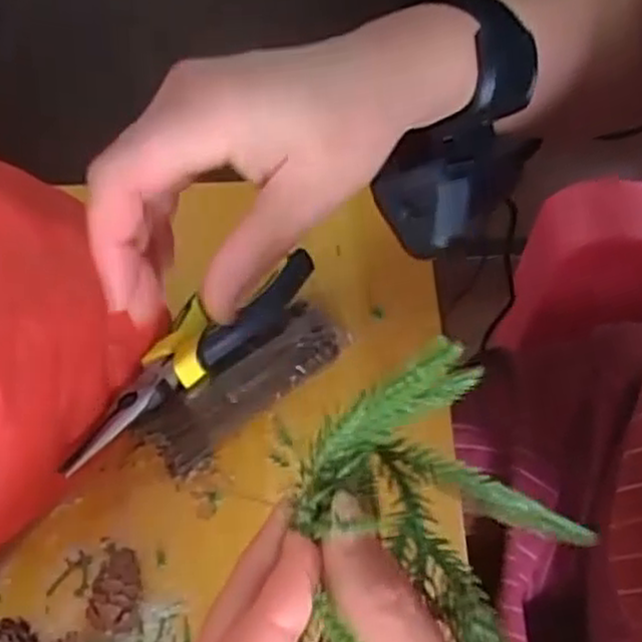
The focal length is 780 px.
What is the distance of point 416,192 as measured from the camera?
305 mm

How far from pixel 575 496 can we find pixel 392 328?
129 mm

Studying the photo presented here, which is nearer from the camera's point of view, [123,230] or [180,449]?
[123,230]

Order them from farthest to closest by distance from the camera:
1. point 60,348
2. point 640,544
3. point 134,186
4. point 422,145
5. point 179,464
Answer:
point 179,464, point 60,348, point 422,145, point 640,544, point 134,186

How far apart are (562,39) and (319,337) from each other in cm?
18.2

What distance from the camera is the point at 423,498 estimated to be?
243mm

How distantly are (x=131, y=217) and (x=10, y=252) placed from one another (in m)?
0.135

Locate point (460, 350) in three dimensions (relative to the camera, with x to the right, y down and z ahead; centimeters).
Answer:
(3.9, 0.8, 21.6)

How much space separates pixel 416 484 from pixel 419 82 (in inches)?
5.49

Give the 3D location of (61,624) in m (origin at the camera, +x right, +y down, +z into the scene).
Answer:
(-0.115, 0.134, 0.348)

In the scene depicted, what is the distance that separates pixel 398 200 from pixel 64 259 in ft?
0.525

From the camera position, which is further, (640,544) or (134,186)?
(640,544)

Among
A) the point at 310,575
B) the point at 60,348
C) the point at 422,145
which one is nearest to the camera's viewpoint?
the point at 310,575

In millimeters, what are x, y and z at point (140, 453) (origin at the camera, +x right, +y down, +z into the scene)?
(-91, 67, 395)

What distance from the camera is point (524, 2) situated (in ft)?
1.031

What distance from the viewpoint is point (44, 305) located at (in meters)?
0.343

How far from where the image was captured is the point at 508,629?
0.373 m

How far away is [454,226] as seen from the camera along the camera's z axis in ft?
1.011

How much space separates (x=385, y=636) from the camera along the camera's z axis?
6.65 inches

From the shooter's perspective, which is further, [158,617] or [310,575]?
[158,617]

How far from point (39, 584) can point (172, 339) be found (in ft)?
0.418

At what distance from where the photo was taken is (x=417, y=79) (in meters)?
0.275

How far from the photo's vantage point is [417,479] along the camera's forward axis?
0.243 metres
